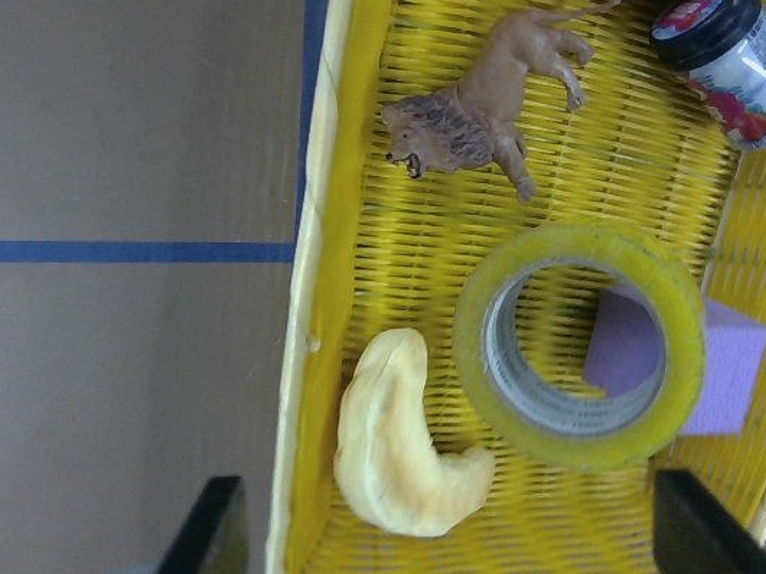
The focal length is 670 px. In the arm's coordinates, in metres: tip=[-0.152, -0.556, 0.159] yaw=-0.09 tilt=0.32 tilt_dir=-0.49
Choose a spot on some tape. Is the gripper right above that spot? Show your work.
Tape: pixel (560, 429)
Going straight down, the gripper lands at: (336, 323)
Offset right in the image ≈ 0.089 m
Offset up in the image ≈ -0.050 m
Image right, in the arm's axes = (cos(yaw), sin(yaw)) = (cos(-0.09), sin(-0.09)) = (0.996, -0.090)
Image up, in the arm's axes = (-sin(yaw), cos(yaw)) = (0.090, 0.996)
Move = offset right × image right + offset up × image up = 0.089 × (0.996, -0.090) + (-0.050) × (0.090, 0.996) = (0.084, -0.058) m
Target = tip + move = (-0.152, -0.556) + (0.084, -0.058) = (-0.068, -0.614) m
Distance to move = √(0.084² + (-0.058)²) = 0.102 m
Lined up (within 0.02 m)? 0.102 ≥ 0.02, so no
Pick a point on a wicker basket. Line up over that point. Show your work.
Wicker basket: pixel (759, 222)
Going straight down, the gripper lands at: (336, 323)
Offset right in the image ≈ 0.226 m
Offset up in the image ≈ 0.021 m
Image right, in the arm's axes = (cos(yaw), sin(yaw)) = (cos(-0.09), sin(-0.09)) = (0.996, -0.090)
Image up, in the arm's axes = (-sin(yaw), cos(yaw)) = (0.090, 0.996)
Move = offset right × image right + offset up × image up = 0.226 × (0.996, -0.090) + 0.021 × (0.090, 0.996) = (0.227, 0.001) m
Target = tip + move = (-0.152, -0.556) + (0.227, 0.001) = (0.075, -0.555) m
Distance to move = √(0.227² + 0.001²) = 0.227 m
Lined up before the move (within 0.02 m)? 0.227 ≥ 0.02, so no
